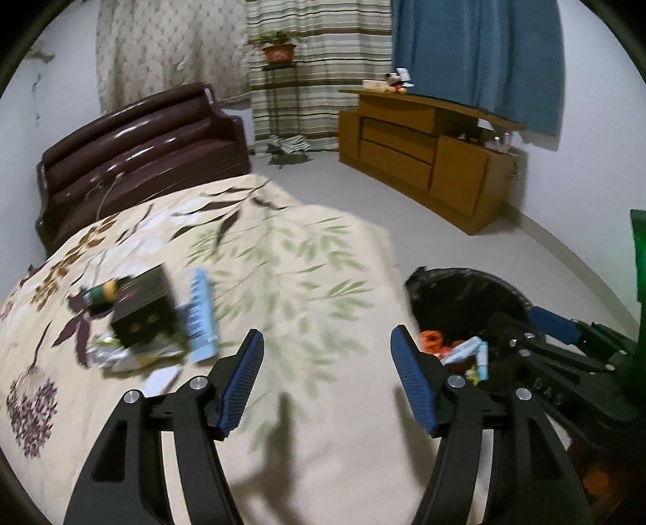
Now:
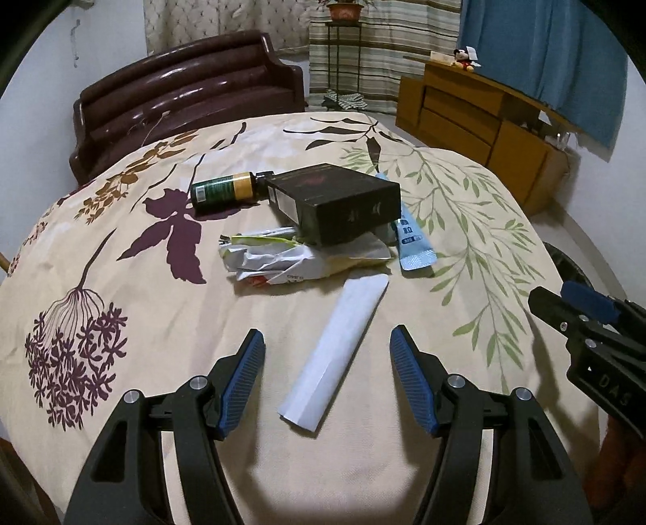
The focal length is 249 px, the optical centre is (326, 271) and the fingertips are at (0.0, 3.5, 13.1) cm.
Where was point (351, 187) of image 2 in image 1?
[137, 303]
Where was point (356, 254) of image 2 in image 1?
[153, 352]
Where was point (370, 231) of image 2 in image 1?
[159, 333]
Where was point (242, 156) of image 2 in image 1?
[126, 254]
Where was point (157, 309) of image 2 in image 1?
[69, 385]
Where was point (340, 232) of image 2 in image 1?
[134, 339]
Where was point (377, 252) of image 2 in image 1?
[168, 349]
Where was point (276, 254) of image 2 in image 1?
[111, 353]
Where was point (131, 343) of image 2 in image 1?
[58, 406]
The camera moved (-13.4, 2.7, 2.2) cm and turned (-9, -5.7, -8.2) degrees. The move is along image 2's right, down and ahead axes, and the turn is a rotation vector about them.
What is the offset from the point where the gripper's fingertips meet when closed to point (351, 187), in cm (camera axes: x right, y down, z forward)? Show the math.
Same point in image 1: (137, 303)
Lens distortion: too large to triangulate
Depth by eye ≈ 13.0 cm
Right of the camera ≈ 1.3 cm
Down from the camera ≈ -4.6 cm
From the fingertips = (right, down, depth) - fingertips = (1.3, -4.6, 13.0) - (0.0, 3.5, 13.1) = (1.3, -8.1, -0.1) cm
Would closing now pinch that exact spot? no
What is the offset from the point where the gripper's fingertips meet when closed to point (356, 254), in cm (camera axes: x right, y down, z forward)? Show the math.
Same point in image 1: (153, 352)
Lens distortion: too large to triangulate
Depth by eye ≈ 13.8 cm
Right of the camera = (x - centre x) * depth / focal length = (356 - 326) * 13.8 / 249 = 1.7 cm
Down from the camera = (y - centre y) * depth / focal length = (254 - 271) * 13.8 / 249 = -0.9 cm
From the fingertips = (right, down, depth) - fingertips = (1.7, -0.9, 13.8) - (0.0, 3.5, 13.1) = (1.7, -4.4, 0.7) cm
Would closing now pinch that exact spot? no
